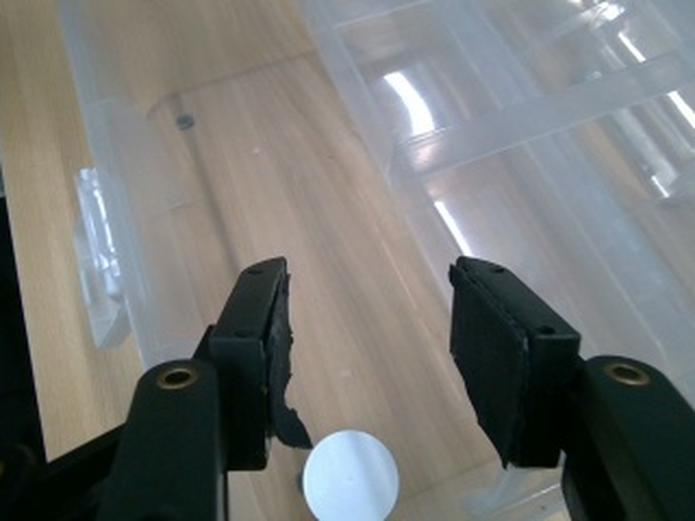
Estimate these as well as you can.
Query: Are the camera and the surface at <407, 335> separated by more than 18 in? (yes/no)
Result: No
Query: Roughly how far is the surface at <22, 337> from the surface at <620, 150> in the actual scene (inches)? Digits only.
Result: 16.5
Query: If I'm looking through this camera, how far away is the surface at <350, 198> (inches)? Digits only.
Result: 12.2
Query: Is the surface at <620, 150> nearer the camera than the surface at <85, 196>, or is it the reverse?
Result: surface at <85, 196>
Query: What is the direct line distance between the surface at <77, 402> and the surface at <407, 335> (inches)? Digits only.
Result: 7.6
